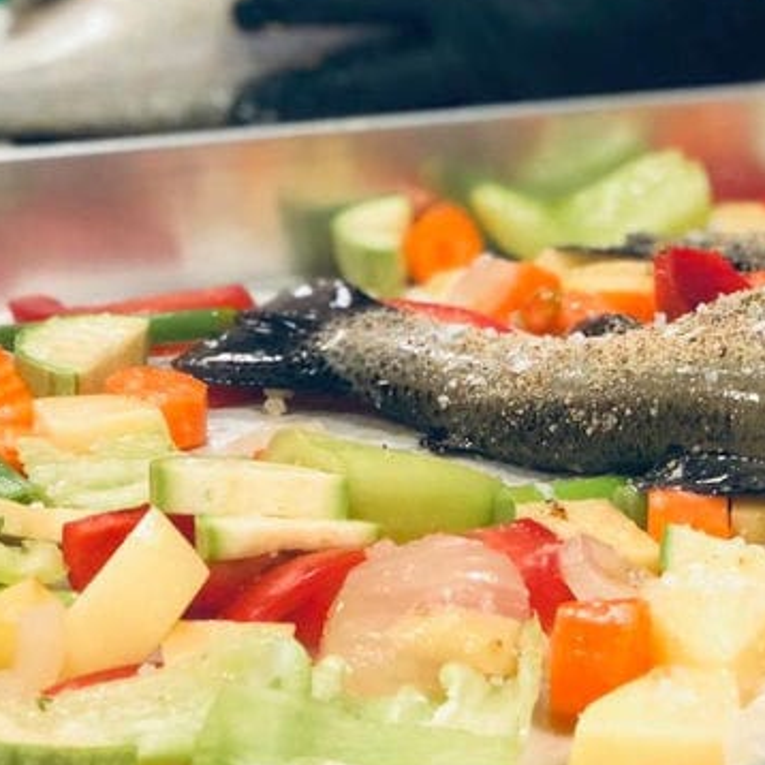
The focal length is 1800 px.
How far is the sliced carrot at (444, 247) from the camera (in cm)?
54.4
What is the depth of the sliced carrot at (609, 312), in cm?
49.2
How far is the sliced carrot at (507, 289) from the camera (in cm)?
50.7
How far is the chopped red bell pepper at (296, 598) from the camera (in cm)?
36.7
